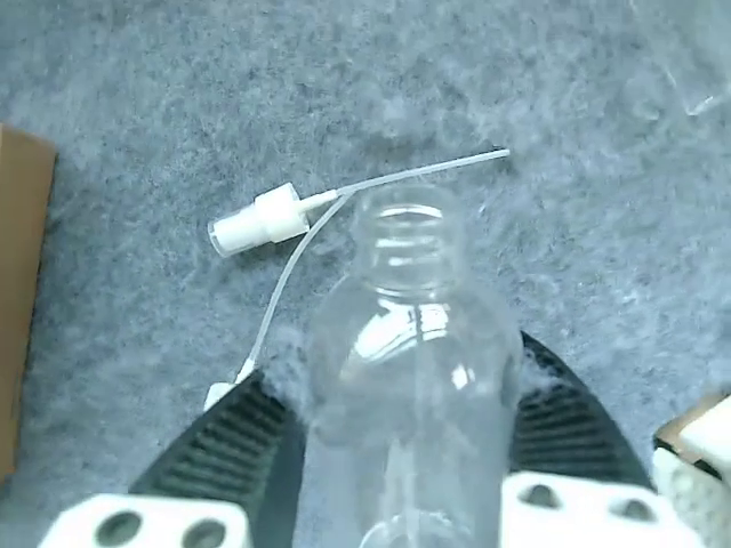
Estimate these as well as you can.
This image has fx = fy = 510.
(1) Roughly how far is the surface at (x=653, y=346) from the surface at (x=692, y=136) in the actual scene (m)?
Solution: around 0.098 m
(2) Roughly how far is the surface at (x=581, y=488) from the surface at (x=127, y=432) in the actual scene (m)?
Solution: around 0.229 m
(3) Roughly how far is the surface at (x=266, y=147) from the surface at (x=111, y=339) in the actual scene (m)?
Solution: around 0.117 m
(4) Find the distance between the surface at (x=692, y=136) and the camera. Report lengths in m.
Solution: around 0.236 m
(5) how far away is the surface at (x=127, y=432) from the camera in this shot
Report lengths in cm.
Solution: around 24.7 cm
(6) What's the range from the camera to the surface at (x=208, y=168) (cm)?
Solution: around 24.0 cm
